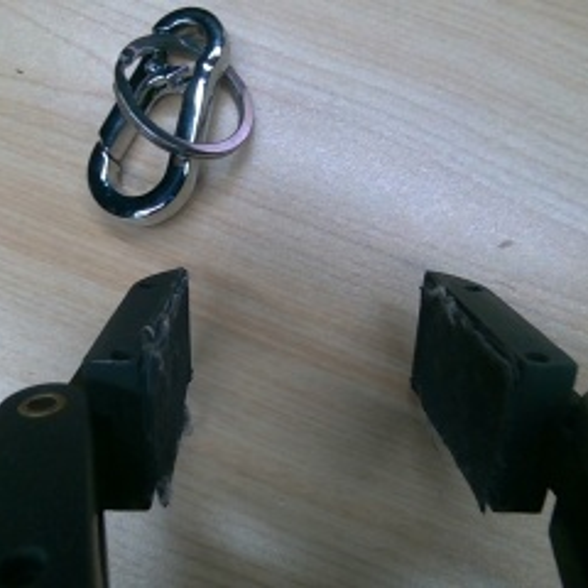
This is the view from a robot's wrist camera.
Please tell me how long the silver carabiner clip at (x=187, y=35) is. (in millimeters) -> 40
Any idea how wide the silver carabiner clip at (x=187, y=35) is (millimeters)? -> 23
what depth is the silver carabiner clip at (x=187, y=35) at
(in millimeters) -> 115
